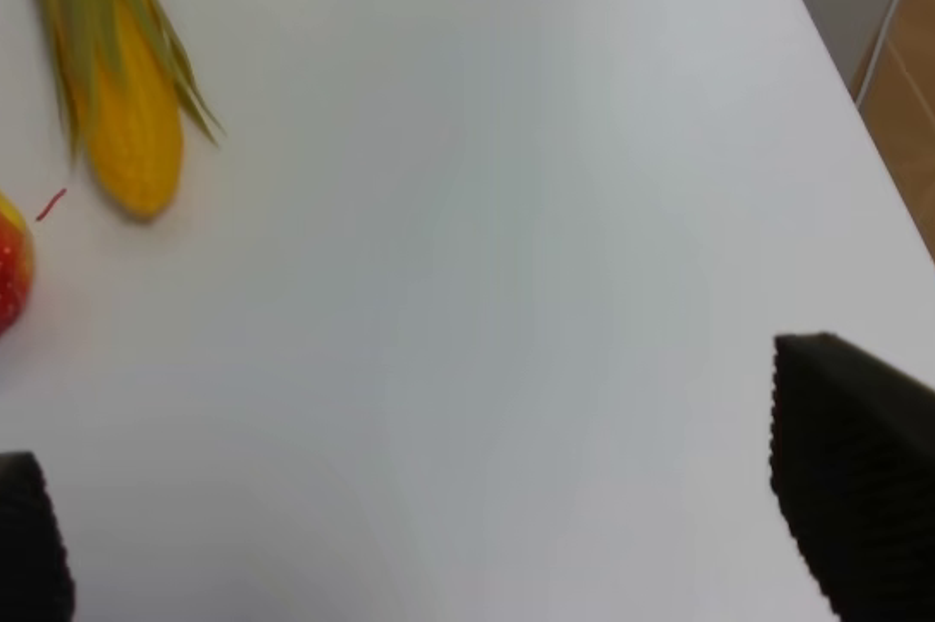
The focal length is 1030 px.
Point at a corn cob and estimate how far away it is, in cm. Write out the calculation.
Position in the image: (124, 76)
Opposite edges: (52, 59), (164, 12)
Apparent size = sqrt((164 - 52)^2 + (59 - 12)^2) = 121 px
Physical size: about 4.8 cm
Distance from the camera = focal length * physical size / apparent size = 1030 * 4.8 / 121 = 40.9 cm
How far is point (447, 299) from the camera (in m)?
0.381
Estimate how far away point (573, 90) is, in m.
0.435
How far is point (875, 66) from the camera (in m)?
1.236
